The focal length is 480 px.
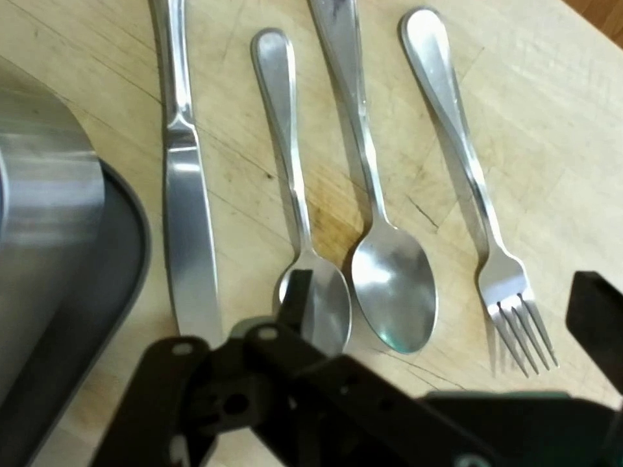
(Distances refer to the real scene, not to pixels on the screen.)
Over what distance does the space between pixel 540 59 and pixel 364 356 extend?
0.182m

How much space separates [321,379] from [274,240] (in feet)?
0.515

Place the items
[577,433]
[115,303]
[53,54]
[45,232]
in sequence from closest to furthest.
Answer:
1. [577,433]
2. [45,232]
3. [115,303]
4. [53,54]

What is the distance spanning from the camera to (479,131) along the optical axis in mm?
244

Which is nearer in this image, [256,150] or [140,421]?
[140,421]

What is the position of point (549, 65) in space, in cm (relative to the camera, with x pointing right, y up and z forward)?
(12.5, 8.8, 24.2)

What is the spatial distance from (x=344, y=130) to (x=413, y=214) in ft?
0.186

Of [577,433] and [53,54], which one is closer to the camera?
[577,433]

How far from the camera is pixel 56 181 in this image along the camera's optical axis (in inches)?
5.84

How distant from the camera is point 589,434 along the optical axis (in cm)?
8.1

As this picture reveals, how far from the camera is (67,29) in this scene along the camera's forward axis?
0.761 feet

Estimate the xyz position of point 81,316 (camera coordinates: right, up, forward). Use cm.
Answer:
(-9.0, -3.3, 19.6)

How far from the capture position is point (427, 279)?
23.7cm

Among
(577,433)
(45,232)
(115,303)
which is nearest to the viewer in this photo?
(577,433)

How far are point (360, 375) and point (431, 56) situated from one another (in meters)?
0.194

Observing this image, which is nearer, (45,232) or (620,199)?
(45,232)

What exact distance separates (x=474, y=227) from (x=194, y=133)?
0.150 m

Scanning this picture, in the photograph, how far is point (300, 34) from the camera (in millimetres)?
237

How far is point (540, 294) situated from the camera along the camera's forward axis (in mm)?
253

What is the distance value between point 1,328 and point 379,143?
0.574ft

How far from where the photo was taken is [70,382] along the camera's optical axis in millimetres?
199

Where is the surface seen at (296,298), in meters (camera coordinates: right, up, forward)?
(-0.004, -0.018, 0.135)

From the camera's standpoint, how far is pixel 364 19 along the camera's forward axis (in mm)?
237
